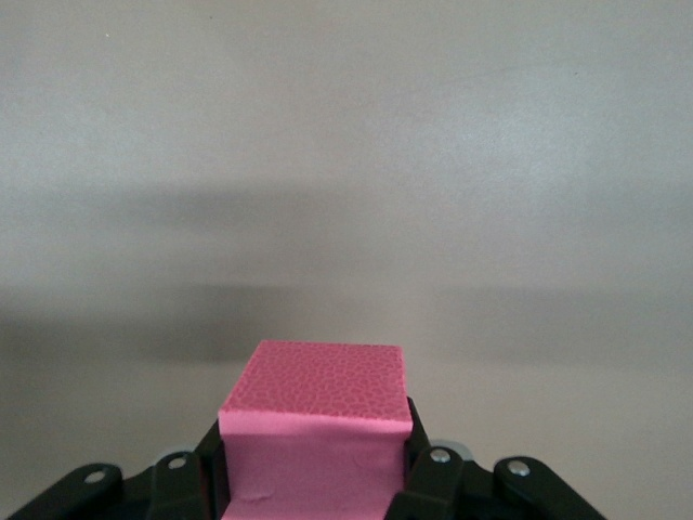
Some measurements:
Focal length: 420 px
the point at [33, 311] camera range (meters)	0.357
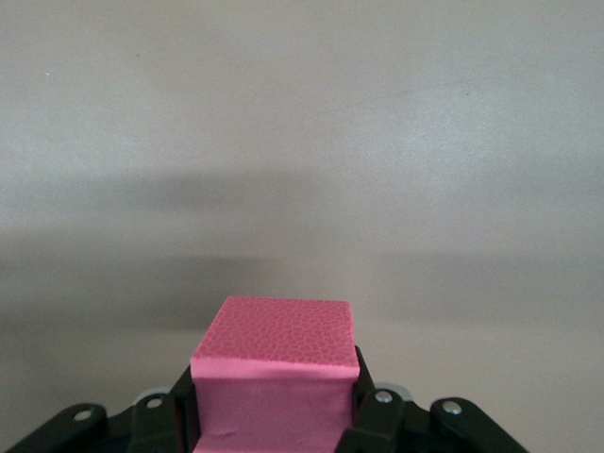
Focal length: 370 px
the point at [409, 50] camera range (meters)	0.290
